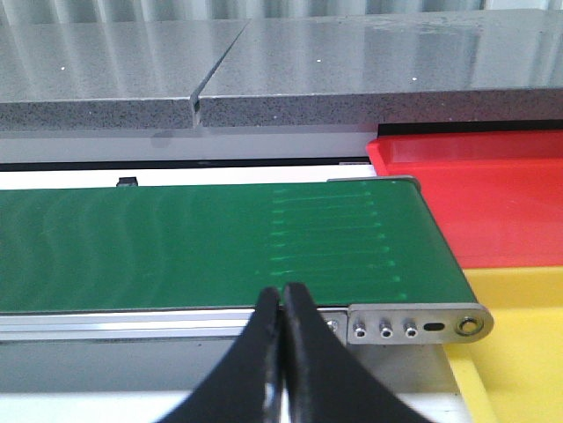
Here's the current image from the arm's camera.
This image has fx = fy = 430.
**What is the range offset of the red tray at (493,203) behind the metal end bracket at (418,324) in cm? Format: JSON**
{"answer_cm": 21.9}

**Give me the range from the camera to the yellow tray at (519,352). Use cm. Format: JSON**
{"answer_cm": 29.9}

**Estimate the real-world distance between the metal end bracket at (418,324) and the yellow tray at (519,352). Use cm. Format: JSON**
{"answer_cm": 10.6}

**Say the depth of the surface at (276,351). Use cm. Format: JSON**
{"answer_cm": 8.3}

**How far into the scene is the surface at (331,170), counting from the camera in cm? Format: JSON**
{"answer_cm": 54.8}

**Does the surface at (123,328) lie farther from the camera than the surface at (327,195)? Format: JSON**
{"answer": false}

